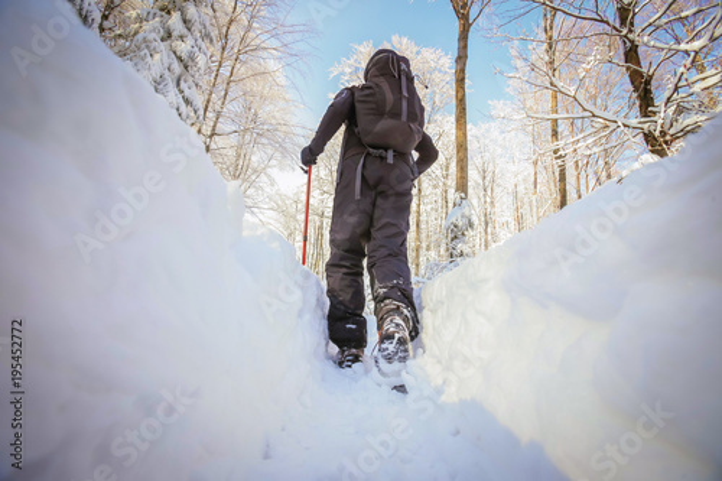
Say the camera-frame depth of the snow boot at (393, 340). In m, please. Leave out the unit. 1.383
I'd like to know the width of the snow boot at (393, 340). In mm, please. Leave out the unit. 136
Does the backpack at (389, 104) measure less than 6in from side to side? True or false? False.
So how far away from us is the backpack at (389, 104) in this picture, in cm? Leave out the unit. 163.0
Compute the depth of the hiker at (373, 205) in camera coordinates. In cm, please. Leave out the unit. 168.2
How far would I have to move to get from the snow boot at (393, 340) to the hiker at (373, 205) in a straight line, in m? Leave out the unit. 0.681
